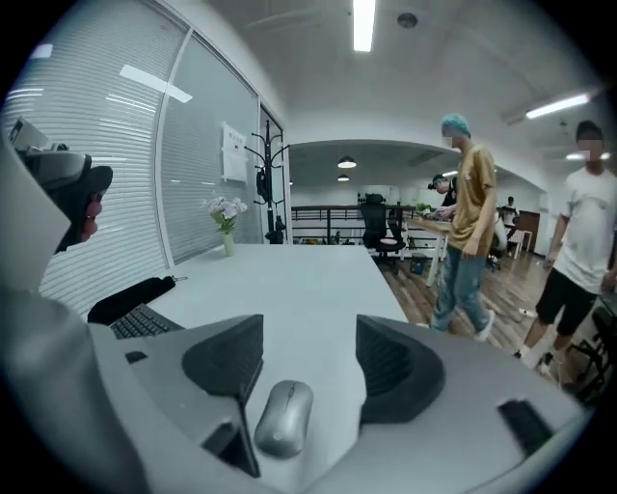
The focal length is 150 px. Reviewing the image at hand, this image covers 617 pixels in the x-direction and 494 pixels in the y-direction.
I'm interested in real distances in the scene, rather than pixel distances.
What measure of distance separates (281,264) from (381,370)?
60.6cm

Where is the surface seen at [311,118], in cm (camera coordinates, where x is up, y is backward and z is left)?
(226.2, -210.6, -4.7)

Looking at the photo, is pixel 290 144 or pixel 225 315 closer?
pixel 225 315

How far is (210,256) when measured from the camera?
0.767 m

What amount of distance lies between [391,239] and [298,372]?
2251 mm

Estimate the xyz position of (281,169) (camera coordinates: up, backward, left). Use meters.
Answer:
(1.226, -2.181, 0.459)

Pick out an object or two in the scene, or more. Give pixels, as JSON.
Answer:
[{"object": "mouse", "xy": [281, 417]}]

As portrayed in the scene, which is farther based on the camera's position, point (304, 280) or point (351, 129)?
point (351, 129)

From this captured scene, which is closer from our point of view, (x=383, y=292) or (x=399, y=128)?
(x=383, y=292)

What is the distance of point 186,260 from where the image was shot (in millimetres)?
687

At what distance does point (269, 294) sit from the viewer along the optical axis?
0.422 metres

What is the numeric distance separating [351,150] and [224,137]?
5613 mm

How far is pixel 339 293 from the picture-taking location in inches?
16.32

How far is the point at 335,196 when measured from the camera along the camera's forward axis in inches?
254.56

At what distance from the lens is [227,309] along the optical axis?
0.350m

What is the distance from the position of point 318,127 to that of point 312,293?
9.177 ft

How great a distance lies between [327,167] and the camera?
6029mm

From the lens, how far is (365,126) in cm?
198.2
